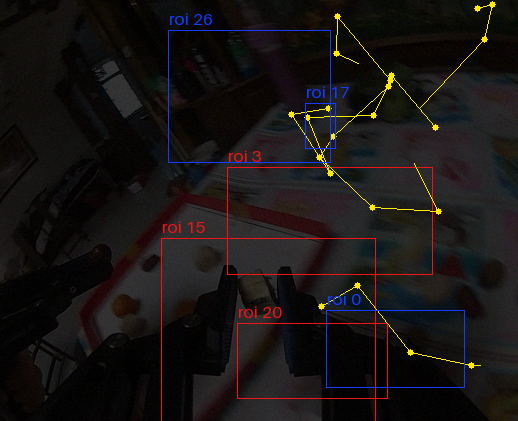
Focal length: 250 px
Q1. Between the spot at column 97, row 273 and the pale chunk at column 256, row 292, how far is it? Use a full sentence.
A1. The estimated distance from the spot at column 97, row 273 to the pale chunk at column 256, row 292 is 12.8 centimeters.

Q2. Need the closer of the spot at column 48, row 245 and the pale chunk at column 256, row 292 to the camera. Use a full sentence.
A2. Looking at the spot at column 48, row 245 and the pale chunk at column 256, row 292, the camera sits closer to the pale chunk at column 256, row 292.

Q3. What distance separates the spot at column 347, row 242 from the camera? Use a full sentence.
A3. The photo places the spot at column 347, row 242 at a depth of 22.7 centimeters.

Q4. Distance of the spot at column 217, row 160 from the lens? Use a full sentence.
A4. The z-distance from the camera to the spot at column 217, row 160 is 164.7 centimeters.

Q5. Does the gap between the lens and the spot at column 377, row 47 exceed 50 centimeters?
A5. Yes

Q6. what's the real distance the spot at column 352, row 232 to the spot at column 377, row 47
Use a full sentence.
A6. Between the spot at column 352, row 232 and the spot at column 377, row 47, the distance is 106.6 centimeters.

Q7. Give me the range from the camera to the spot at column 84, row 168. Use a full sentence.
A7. The camera sees the spot at column 84, row 168 at a depth of 297.0 centimeters.

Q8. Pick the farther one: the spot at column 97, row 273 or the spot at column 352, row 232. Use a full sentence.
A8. For the spot at column 97, row 273 versus the spot at column 352, row 232, the deeper object is the spot at column 352, row 232.

